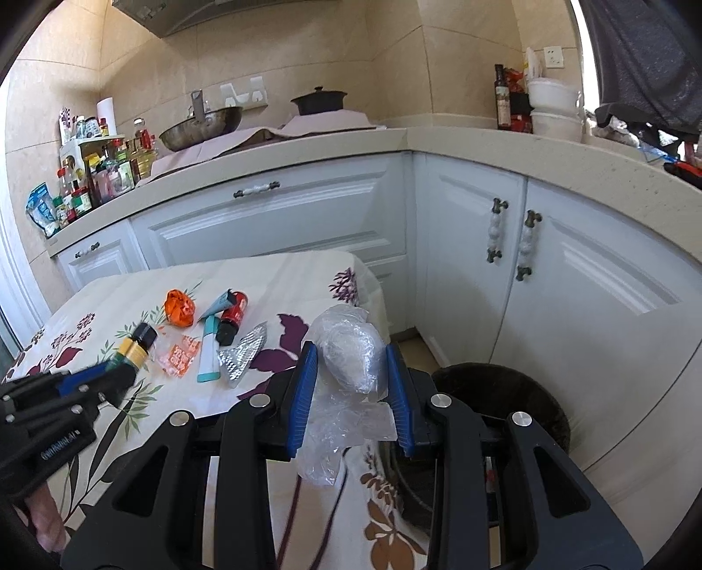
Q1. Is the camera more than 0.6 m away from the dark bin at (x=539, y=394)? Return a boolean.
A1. false

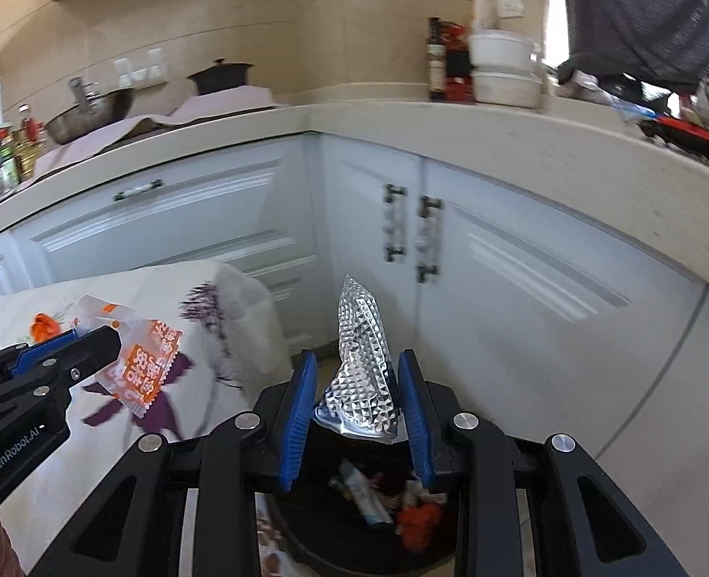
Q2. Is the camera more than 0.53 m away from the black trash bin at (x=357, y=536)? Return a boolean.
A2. false

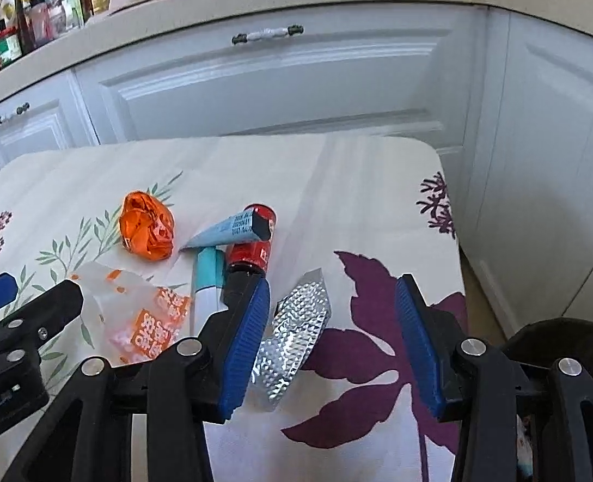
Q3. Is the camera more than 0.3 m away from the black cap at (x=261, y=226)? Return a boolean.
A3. false

